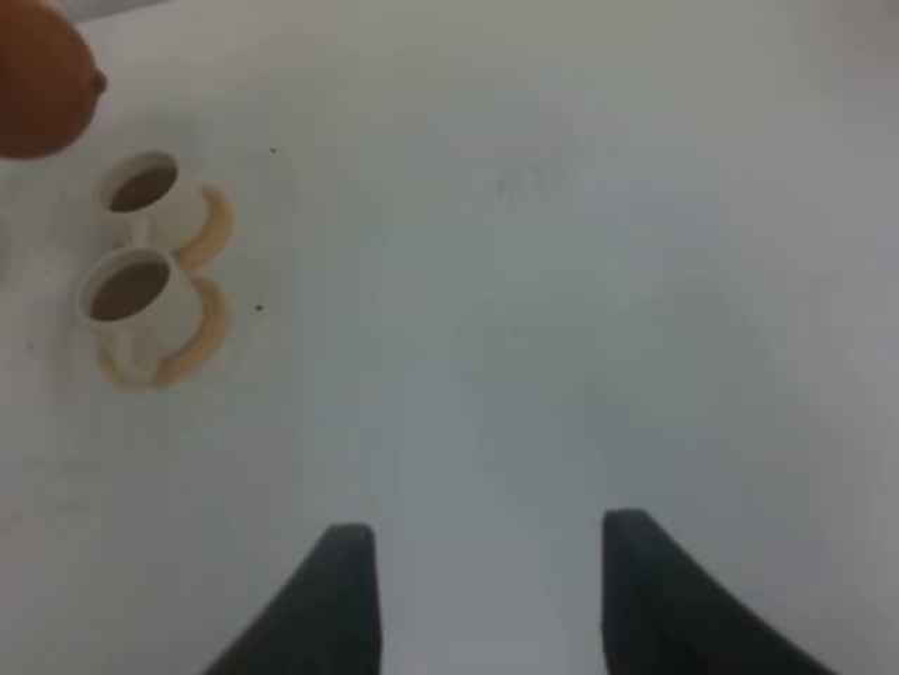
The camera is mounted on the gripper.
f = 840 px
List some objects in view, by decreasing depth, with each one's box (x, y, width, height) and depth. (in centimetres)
1. round wooden coaster: [174, 186, 61, 87], 53.7 cm
2. white coffee cup: [94, 150, 115, 100], 49.8 cm
3. round wooden coaster: [98, 277, 134, 111], 49.0 cm
4. white coffee cup: [76, 248, 128, 134], 45.7 cm

